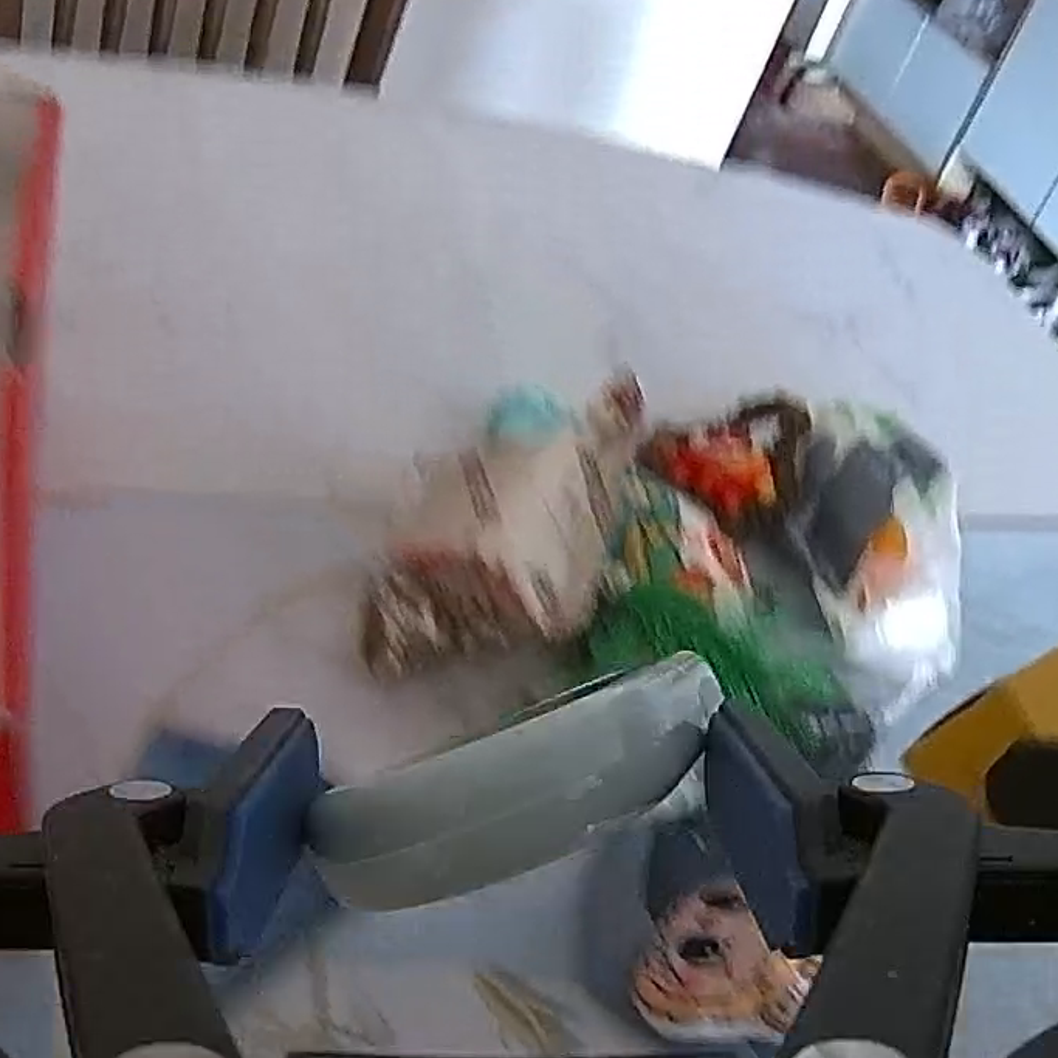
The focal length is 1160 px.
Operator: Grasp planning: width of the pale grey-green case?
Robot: 1.6cm
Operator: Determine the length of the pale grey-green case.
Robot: 5.0cm
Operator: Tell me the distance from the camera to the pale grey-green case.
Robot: 12.5cm
